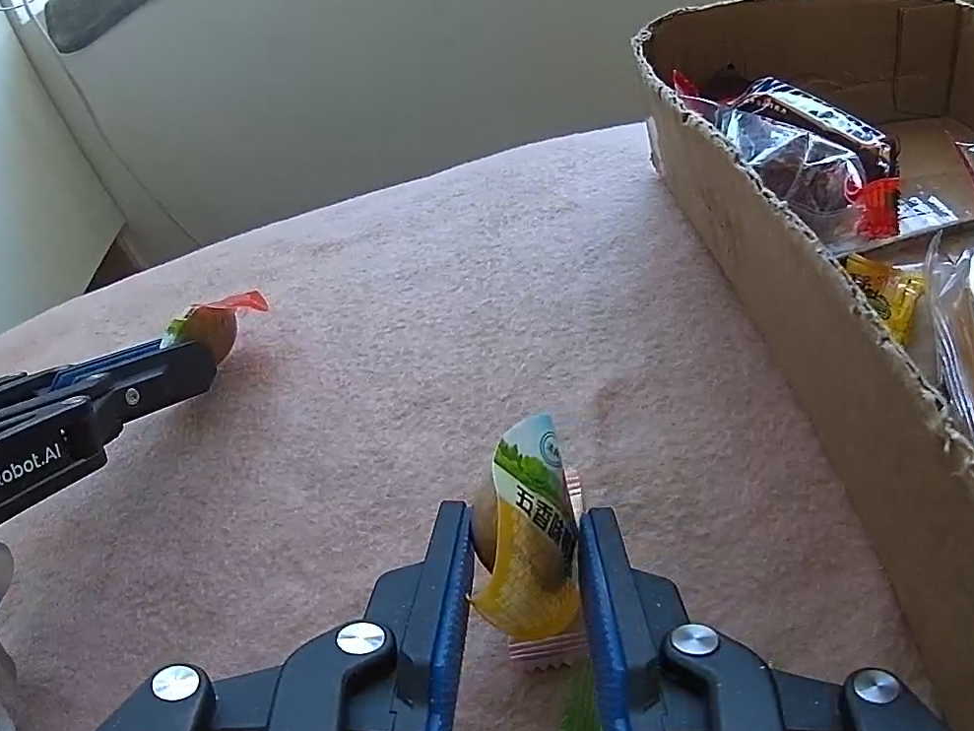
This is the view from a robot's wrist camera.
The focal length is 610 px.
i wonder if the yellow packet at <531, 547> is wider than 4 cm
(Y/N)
N
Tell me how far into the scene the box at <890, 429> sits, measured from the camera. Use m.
approx. 0.090 m
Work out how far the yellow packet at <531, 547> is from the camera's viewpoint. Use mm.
approx. 102 mm
